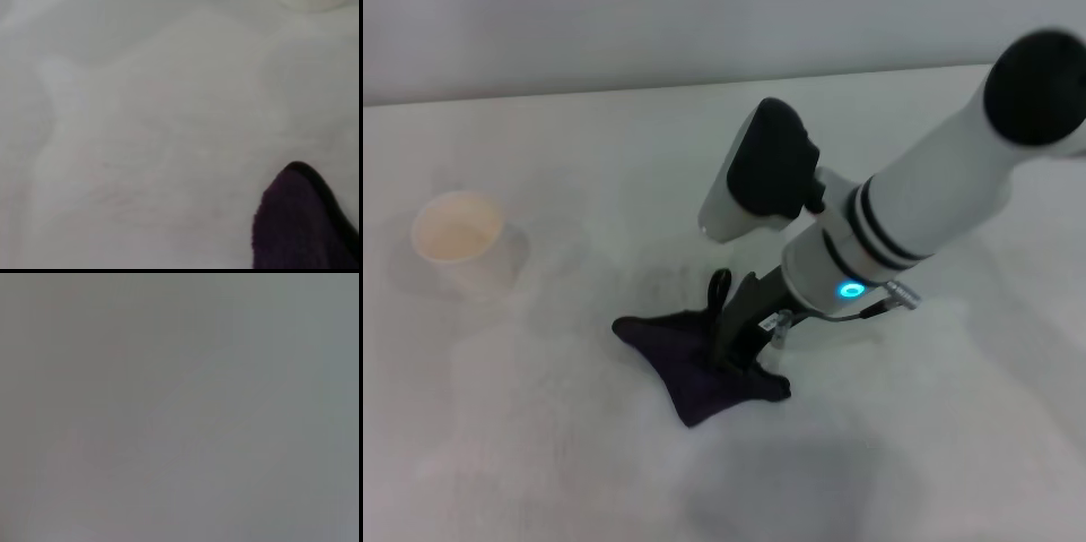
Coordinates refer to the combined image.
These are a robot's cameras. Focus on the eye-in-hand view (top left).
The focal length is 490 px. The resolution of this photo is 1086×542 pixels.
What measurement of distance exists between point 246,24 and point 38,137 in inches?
5.10

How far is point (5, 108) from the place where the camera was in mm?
276

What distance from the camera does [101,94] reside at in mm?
269

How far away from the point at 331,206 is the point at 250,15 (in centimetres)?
12.2

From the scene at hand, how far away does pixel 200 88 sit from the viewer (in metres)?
0.258

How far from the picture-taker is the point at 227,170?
0.758ft

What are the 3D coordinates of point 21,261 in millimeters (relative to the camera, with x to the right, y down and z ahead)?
(-71, 57, 227)

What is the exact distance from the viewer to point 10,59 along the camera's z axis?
0.966 feet

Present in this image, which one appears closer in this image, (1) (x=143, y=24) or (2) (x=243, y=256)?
(2) (x=243, y=256)

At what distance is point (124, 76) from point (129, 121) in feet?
0.101

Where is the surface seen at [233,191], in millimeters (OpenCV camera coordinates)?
(25, 26, 225)

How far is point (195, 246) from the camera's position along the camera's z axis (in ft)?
0.705

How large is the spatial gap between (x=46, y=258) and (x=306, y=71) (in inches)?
6.10

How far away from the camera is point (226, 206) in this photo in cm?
22.2

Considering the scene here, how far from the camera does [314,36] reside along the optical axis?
26.0 cm

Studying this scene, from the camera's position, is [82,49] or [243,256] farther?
[82,49]
